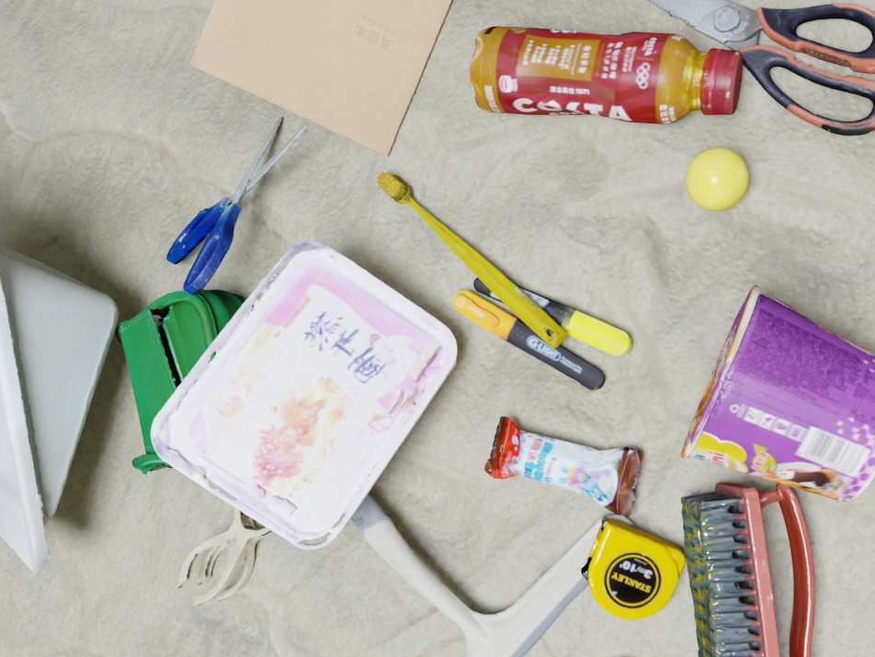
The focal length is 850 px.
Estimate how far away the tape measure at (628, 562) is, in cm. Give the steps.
Edges: (589, 553), (675, 587)
True size ≈ 5.9 cm
Size in the image = √((675 − 589)² + (587 − 553)²) = 92 px
Distance = focal length × true size / size in the image = 850 × 5.9 / 92 = 54.5 cm
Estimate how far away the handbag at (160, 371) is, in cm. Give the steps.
Edges: (223, 290), (139, 470)
True size ≈ 15.0 cm
Size in the image = √((223 − 139)² + (470 − 290)²) = 199 px
Distance = focal length × true size / size in the image = 850 × 15.0 / 199 = 64.1 cm
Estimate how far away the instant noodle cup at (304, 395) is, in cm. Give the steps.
Edges: (380, 281), (229, 504)
True size ≈ 18.2 cm
Size in the image = √((380 − 229)² + (504 − 281)²) = 269 px
Distance = focal length × true size / size in the image = 850 × 18.2 / 269 = 57.5 cm
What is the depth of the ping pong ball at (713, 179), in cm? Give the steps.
Edges: (684, 178), (749, 178)
True size ≈ 4.2 cm
Size in the image = 749 − 684 = 65 px
Distance = focal length × true size / size in the image = 850 × 4.2 / 65 = 54.9 cm
